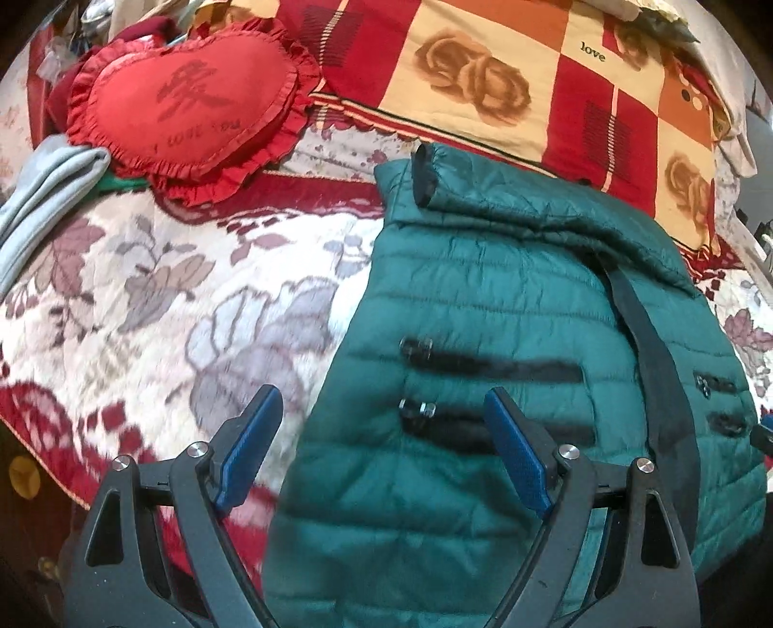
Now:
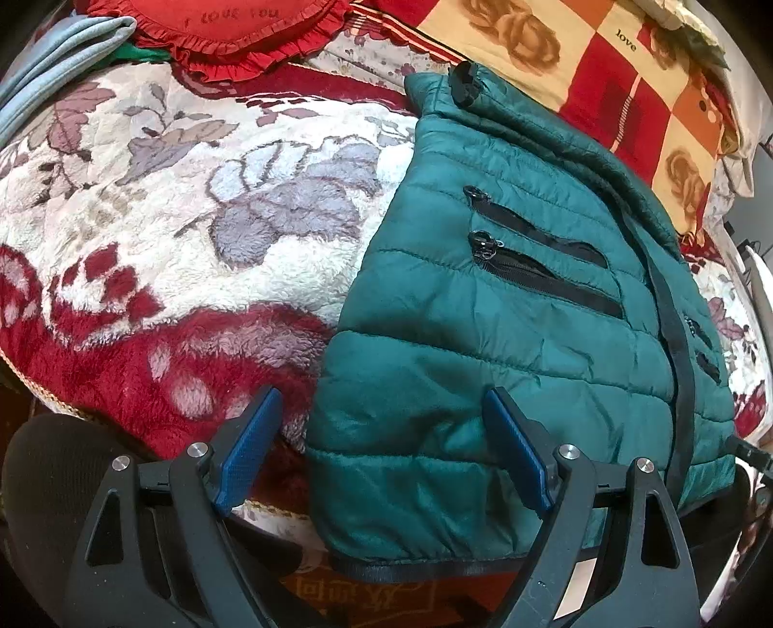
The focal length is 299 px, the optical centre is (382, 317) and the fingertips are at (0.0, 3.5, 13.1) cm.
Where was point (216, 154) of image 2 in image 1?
[192, 310]
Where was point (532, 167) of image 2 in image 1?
[499, 268]
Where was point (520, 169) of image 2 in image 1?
[481, 278]
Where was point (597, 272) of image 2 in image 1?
[567, 394]
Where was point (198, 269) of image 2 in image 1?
[185, 436]
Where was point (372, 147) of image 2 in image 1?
[326, 287]
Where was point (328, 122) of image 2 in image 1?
[291, 255]
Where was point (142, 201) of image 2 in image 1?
[138, 360]
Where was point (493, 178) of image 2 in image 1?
[444, 309]
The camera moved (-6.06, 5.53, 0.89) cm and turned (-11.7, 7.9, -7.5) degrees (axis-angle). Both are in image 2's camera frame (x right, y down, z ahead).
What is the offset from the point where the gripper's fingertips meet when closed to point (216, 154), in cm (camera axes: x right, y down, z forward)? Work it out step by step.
Match in image 1: (192, 310)
Lens distortion: large, but it has little effect on this depth
With the camera's turn undone = (192, 310) rotated by (11.7, -7.9, 7.5) degrees = (127, 212)
Parallax in x = 127 − 216 = -89 px
Pixels from centre = 127 − 382 = -255 px
Depth = (focal length × move right − pixels from centre × move ahead) / parallax = (299 × (-6.06) − (-255) × 0.89) / (-89) = (-1811.94 − (-226.95)) / (-89) = -1584.99 / (-89) = 17.8 cm
Right of the camera ≈ -12.8 cm
Down from the camera ≈ -12.5 cm
Offset = (right, down, depth) − fingertips = (-12.8, -12.5, 17.8) − (0.0, 3.5, 13.1) = (-12.8, -16.0, 4.7) cm
Would the fingertips close on that exact spot? no
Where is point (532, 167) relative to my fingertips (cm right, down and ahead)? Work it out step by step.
Match in image 1: (499, 268)
Lens distortion: too large to triangulate
Depth ≈ 21.0 cm
Right of the camera ≈ 12.9 cm
Down from the camera ≈ -12.8 cm
Offset = (right, down, depth) − fingertips = (12.9, -12.8, 21.0) − (0.0, 3.5, 13.1) = (12.9, -16.3, 7.9) cm
Would the fingertips close on that exact spot? no
